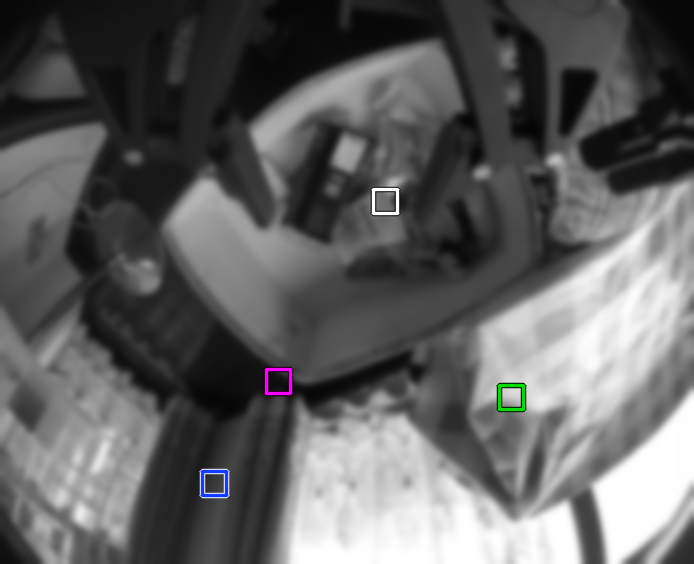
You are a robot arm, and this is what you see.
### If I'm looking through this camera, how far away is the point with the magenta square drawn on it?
Around 125.0cm.

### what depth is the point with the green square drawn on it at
Around 27.4cm.

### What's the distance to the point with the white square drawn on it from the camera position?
Around 26.1cm.

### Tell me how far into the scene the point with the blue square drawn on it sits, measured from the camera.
Around 91.5cm.

